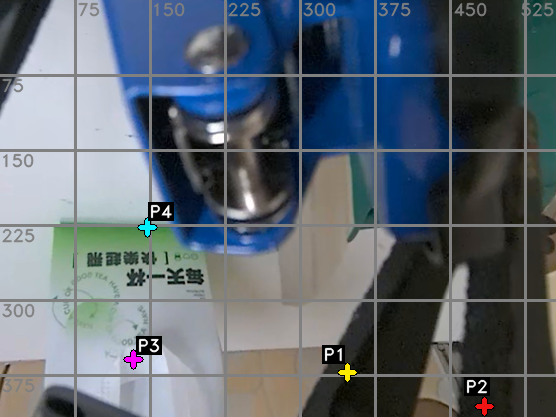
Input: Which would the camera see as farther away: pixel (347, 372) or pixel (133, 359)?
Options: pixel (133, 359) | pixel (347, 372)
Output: pixel (133, 359)
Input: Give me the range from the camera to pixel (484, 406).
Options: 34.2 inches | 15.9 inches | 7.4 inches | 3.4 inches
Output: 3.4 inches
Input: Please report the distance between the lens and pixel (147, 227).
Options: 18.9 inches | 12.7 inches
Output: 18.9 inches
